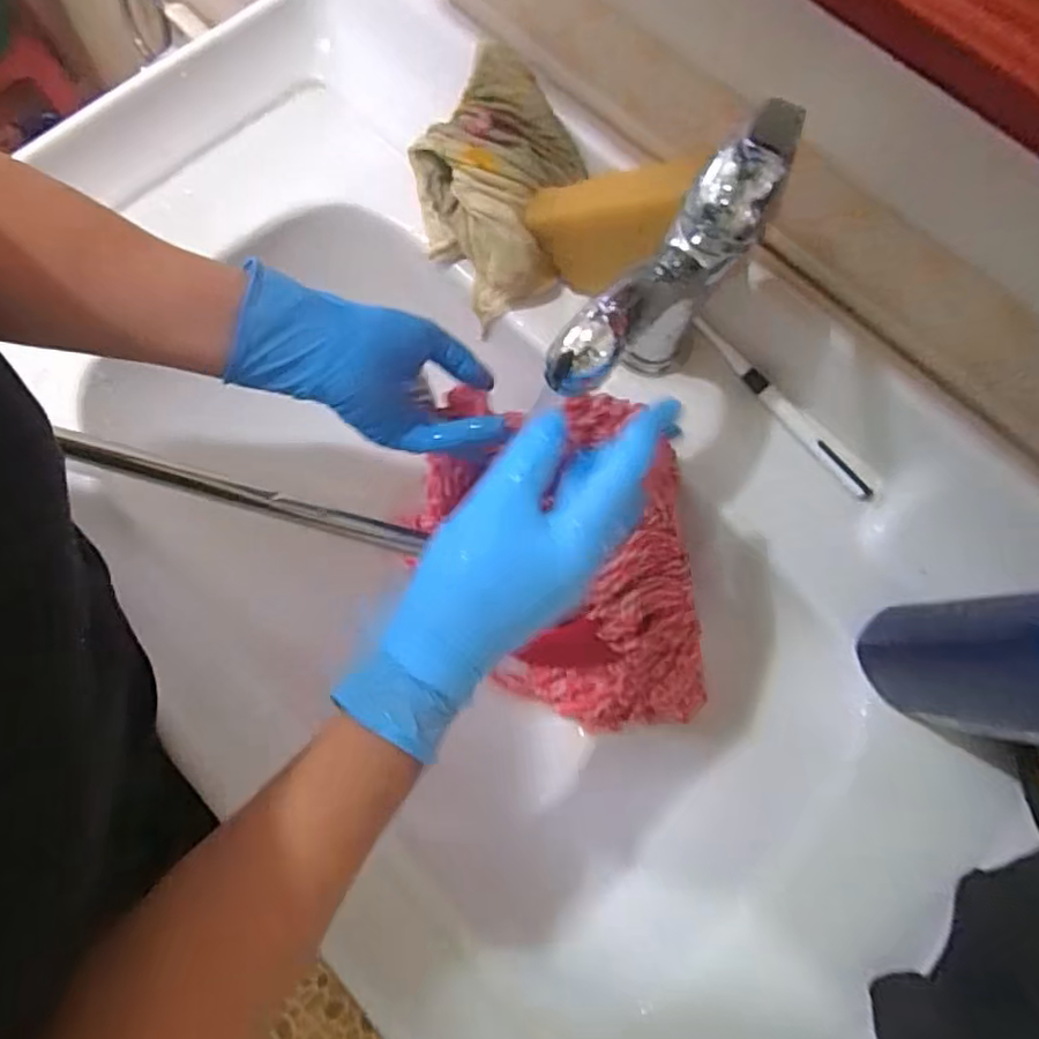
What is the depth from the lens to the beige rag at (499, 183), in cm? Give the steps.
Edges: (492, 41), (485, 333)
Actual size parallel to the image plane ~ 20.8 cm
Size in pixels = sqrt((492 - 485)**2 + (333 - 41)**2) = 292 px
Focal length ~ 720 px
Distance from the camera = focal length * actual size / size in pixels = 720 * 20.8 / 292 = 51.3 cm
